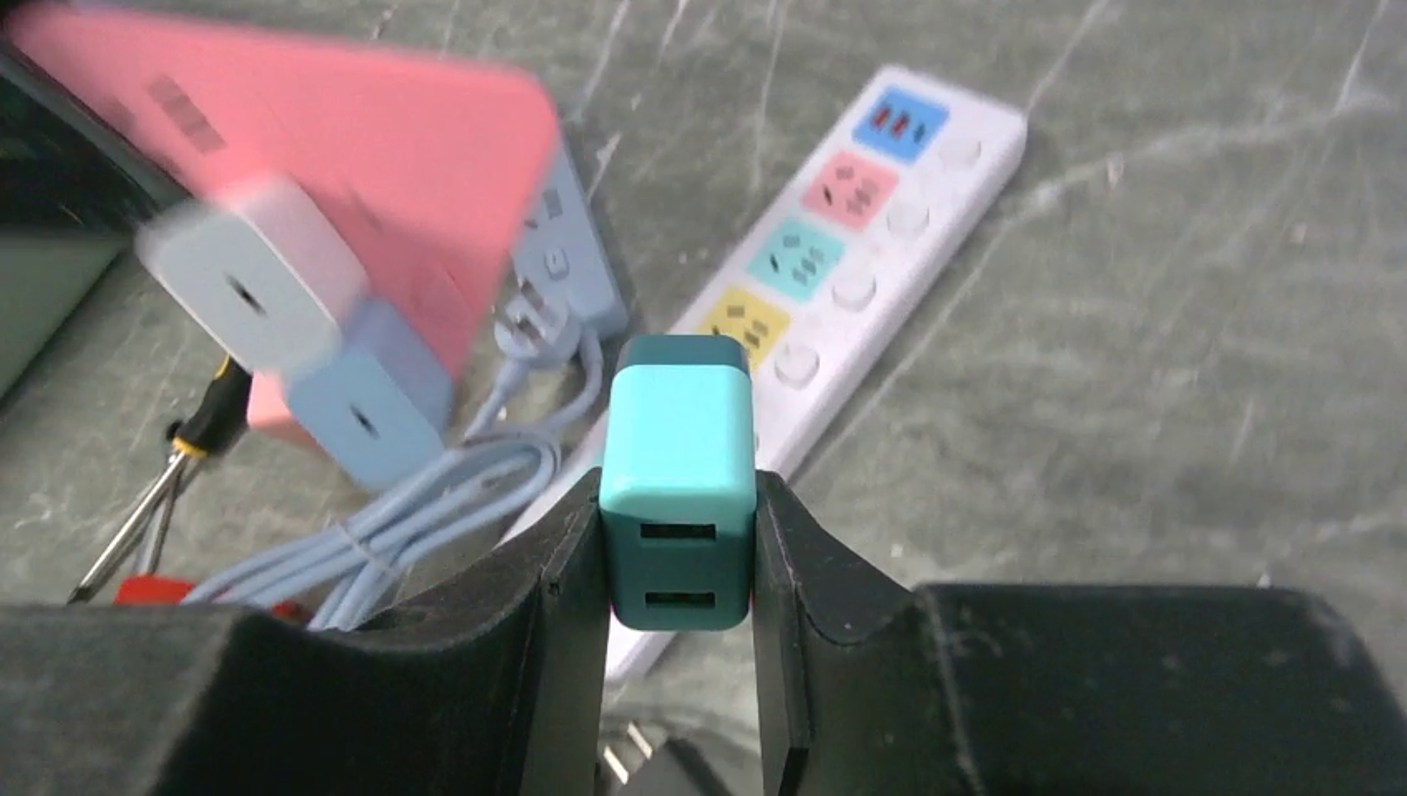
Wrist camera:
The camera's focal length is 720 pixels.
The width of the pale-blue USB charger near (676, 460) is 2.5 centimeters.
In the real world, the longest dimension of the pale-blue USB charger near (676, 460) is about 5.6 centimeters.
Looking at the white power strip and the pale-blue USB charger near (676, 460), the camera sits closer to the pale-blue USB charger.
